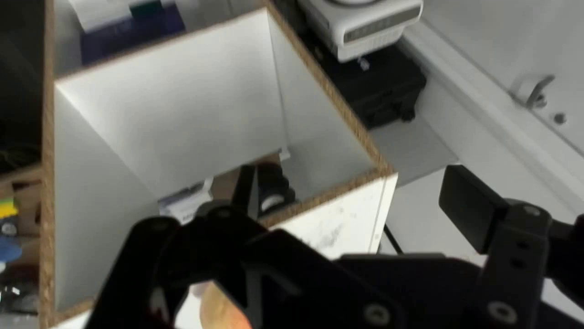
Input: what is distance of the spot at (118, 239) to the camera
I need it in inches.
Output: 16.2
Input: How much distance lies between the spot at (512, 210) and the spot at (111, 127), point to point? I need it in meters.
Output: 0.505
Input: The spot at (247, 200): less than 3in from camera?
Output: No.
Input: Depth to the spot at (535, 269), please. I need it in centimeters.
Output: 8.2
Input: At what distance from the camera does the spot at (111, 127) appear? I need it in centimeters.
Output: 48.4
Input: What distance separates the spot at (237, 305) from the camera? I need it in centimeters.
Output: 11.2
